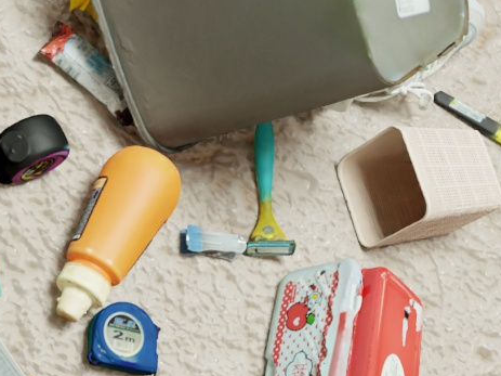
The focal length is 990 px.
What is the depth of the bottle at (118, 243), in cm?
76.8
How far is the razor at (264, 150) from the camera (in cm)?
86.8
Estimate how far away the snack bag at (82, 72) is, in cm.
83.6
